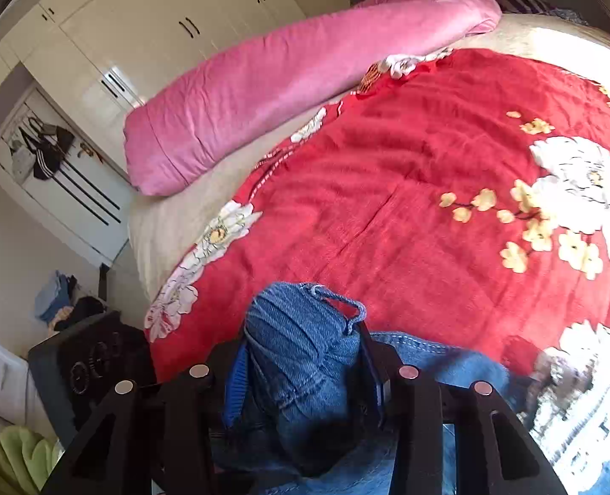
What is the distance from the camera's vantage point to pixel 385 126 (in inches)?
10.26

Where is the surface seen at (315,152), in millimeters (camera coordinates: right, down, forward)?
(14, -123, 319)

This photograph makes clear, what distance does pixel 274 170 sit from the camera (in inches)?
13.80

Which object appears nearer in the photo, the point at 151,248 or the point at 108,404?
the point at 108,404

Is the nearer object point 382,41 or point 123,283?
point 382,41

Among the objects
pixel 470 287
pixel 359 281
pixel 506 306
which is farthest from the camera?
pixel 359 281

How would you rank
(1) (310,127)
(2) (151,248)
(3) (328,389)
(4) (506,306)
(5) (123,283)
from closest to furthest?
(3) (328,389), (4) (506,306), (1) (310,127), (2) (151,248), (5) (123,283)

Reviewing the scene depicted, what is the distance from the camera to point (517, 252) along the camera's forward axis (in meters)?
0.138

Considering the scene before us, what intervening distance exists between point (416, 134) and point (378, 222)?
0.109 metres

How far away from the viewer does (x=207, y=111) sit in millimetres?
454

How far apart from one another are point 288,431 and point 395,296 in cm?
12.0

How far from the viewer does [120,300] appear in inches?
72.47

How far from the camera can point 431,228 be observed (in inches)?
7.41

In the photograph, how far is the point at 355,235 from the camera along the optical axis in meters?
0.225

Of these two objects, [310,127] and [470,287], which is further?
[310,127]

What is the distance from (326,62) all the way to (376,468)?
0.573 metres

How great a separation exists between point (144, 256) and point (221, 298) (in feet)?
1.101

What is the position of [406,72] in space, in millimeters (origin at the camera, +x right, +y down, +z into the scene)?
(174, -304, 348)

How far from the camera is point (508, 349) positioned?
0.366 ft

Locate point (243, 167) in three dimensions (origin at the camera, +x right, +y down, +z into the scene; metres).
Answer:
(-0.114, -0.151, 0.460)

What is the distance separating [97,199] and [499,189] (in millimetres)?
2893

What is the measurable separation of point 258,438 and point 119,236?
2.927m

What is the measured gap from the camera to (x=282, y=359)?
0.096 meters
